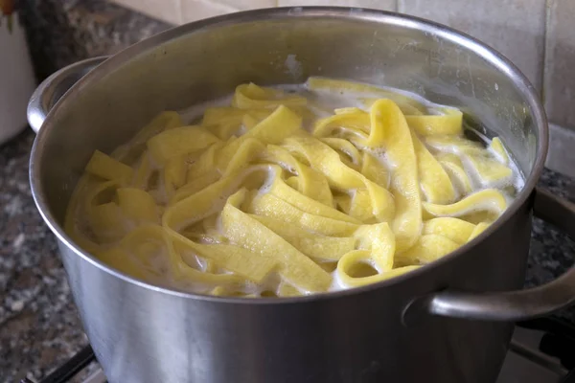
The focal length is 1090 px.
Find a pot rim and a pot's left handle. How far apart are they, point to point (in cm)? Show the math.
Pot rim: pixel (287, 14), depth ~ 57.6 cm
Pot's left handle: pixel (57, 89), depth ~ 54.1 cm
Difference across the image ~ 12.2 cm
Depth difference = 57.6 - 54.1 = 3.5 cm
Total distance = sqrt(difference across the image**2 + depth difference**2) = sqrt(12.2**2 + 3.5**2) = 12.7 cm
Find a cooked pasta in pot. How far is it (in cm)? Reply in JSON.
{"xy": [291, 192], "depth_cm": 53.7}
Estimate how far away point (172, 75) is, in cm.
59.6
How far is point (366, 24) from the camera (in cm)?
57.0
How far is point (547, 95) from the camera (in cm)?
57.4
